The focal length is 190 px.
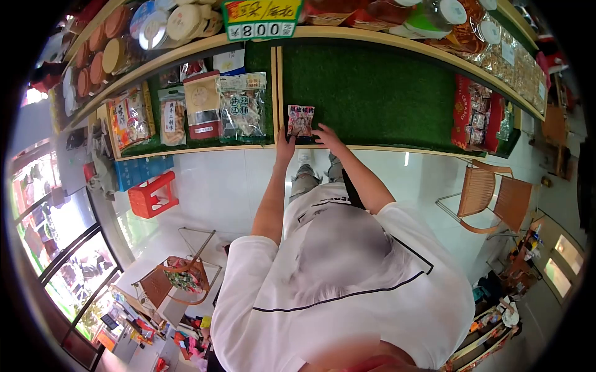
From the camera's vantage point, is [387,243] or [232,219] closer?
[387,243]

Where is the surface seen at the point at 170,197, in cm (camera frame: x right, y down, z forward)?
(-131.0, 10.7, 156.1)

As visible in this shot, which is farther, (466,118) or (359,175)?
(466,118)

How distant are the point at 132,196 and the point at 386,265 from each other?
196.5 centimetres

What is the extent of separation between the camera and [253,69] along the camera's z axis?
2.176 feet

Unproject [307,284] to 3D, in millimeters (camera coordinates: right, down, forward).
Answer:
(8, 141, 250)

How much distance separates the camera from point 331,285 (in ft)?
0.741

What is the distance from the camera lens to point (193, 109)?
2.276ft

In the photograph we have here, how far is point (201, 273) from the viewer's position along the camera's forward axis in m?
1.405

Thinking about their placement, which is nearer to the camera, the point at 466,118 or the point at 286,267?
the point at 286,267

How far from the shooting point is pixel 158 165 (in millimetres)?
1236

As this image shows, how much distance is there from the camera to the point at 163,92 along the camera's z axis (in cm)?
65.2

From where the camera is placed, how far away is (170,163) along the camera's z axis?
1390 millimetres

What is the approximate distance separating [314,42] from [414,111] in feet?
1.706

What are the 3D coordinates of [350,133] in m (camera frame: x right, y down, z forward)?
(0.203, -0.226, 0.765)

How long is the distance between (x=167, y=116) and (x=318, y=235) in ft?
2.826

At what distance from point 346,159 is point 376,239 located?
311 millimetres

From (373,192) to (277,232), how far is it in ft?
0.840

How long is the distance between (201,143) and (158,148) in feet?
1.089

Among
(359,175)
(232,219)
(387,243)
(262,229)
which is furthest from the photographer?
(232,219)

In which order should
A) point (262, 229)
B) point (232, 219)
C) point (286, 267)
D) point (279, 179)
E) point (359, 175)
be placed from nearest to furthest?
point (286, 267), point (262, 229), point (359, 175), point (279, 179), point (232, 219)

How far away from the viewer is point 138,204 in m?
1.197

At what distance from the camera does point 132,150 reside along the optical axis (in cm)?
77.8
